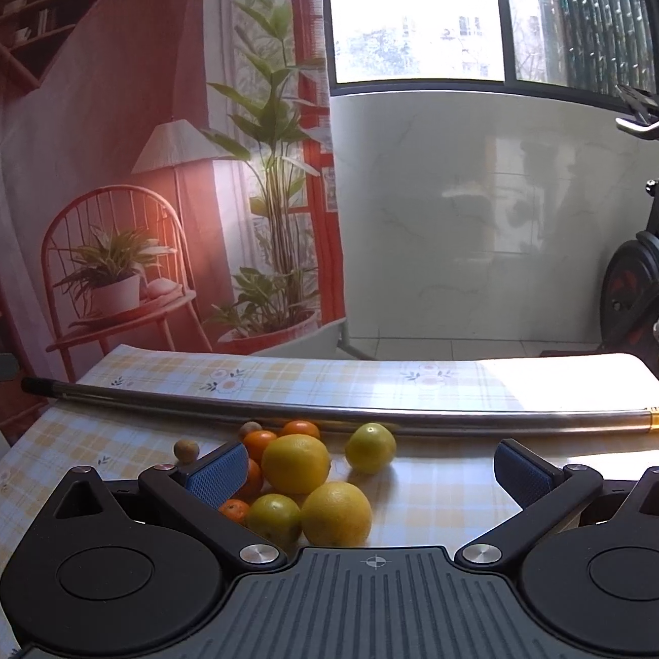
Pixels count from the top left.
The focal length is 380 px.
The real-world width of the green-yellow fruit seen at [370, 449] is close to 0.047 meters.
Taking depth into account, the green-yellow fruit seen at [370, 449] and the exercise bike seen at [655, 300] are 0.993 meters apart.
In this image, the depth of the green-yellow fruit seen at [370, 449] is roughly 0.329 meters.
